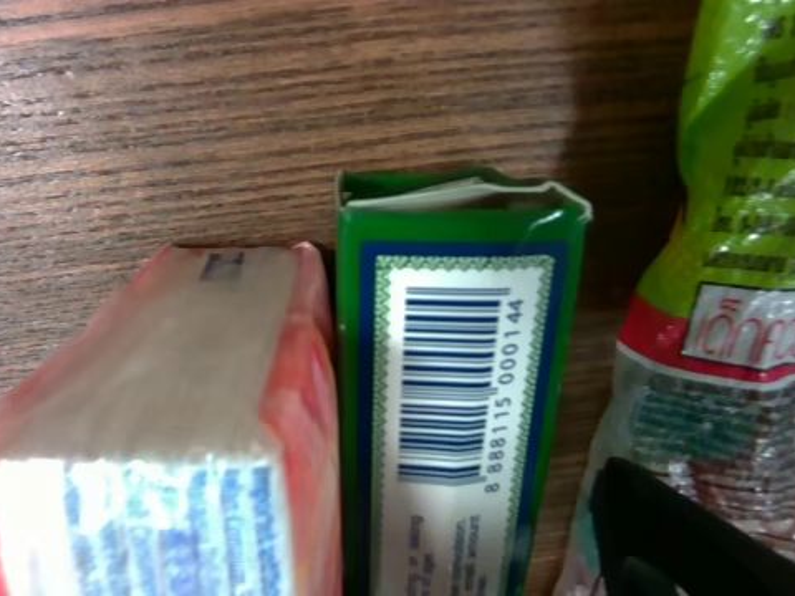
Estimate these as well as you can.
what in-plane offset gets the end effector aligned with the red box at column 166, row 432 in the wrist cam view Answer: 15 mm to the left and 43 mm up
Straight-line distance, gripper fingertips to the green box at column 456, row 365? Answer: 40 mm
